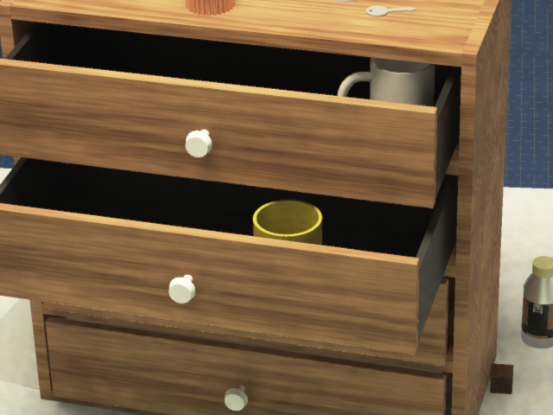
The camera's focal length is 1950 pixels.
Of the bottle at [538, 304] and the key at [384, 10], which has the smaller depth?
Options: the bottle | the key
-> the key
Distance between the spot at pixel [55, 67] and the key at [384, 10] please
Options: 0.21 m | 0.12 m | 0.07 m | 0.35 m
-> 0.35 m
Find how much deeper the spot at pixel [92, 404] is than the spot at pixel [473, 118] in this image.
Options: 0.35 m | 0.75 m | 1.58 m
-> 0.35 m
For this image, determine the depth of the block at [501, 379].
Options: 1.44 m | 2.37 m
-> 2.37 m
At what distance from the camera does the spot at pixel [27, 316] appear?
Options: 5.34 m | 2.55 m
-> 2.55 m
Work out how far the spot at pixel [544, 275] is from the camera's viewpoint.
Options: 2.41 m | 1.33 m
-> 2.41 m
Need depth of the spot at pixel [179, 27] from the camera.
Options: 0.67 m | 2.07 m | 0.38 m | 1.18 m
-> 2.07 m
